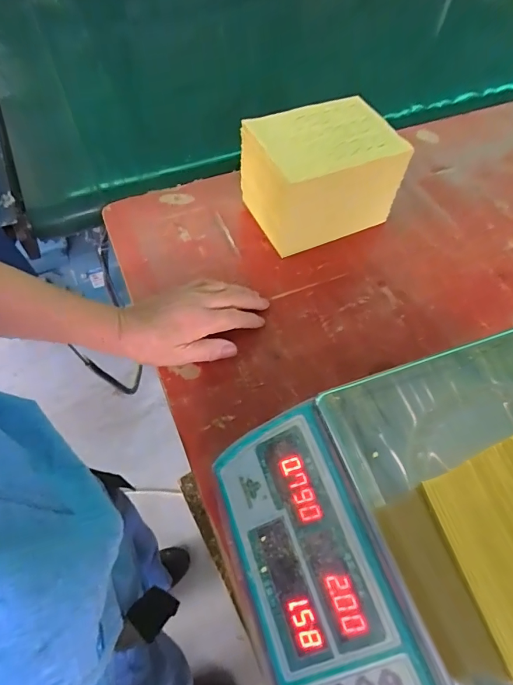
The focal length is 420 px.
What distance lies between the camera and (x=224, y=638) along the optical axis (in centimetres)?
100.7

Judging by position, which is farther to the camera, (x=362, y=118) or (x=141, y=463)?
(x=141, y=463)

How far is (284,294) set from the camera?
0.497 meters

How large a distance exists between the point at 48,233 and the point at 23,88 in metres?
0.480

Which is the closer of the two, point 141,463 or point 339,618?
point 339,618

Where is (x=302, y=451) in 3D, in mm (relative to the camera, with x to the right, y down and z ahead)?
(37, 86, 329)

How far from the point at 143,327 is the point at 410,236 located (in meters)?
0.363

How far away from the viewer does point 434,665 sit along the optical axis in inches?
9.81

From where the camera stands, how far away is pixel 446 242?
0.547 m

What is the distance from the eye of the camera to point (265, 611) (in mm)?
304

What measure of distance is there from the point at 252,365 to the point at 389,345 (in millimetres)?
158

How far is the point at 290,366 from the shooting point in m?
0.450

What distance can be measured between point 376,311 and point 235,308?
0.562 ft

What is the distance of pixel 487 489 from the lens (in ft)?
0.740

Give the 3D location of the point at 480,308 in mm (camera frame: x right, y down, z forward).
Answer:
(271, -40, 502)

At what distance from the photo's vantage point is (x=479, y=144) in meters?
0.692

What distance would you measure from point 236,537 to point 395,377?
0.181m

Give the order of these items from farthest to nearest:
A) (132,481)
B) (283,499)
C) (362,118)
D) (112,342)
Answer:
(132,481) → (362,118) → (112,342) → (283,499)

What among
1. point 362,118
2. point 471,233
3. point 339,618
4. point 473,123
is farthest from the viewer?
point 473,123

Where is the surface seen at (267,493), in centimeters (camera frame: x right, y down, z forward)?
(0.9, 12.0, 33.2)

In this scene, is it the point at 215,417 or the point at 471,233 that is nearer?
the point at 215,417

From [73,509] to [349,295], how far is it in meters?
0.369

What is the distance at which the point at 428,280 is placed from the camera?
0.515 m
